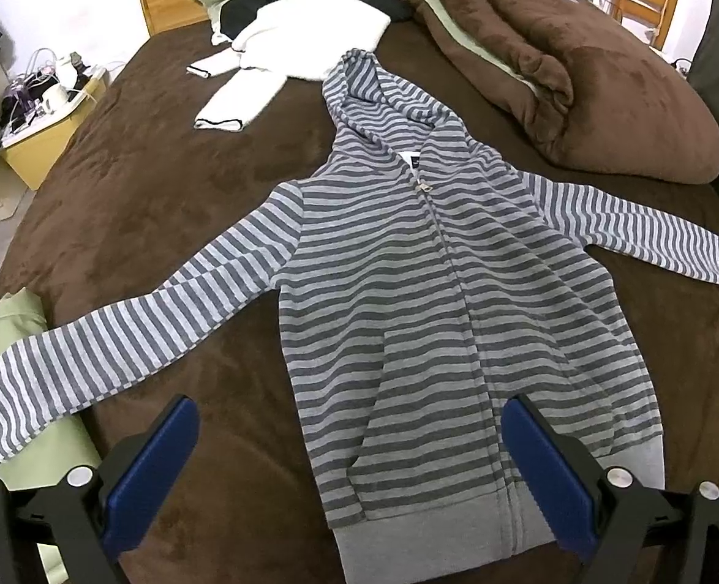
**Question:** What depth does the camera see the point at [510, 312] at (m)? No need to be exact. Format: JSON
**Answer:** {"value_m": 0.39}

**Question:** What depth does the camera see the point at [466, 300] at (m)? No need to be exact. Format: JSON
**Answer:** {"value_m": 0.40}

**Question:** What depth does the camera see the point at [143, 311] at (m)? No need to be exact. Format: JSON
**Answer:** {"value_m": 0.39}

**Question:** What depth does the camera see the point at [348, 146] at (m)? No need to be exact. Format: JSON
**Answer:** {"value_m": 0.54}

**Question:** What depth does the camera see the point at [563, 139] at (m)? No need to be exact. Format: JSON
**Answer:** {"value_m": 0.49}

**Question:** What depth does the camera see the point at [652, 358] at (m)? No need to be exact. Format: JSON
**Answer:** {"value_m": 0.36}

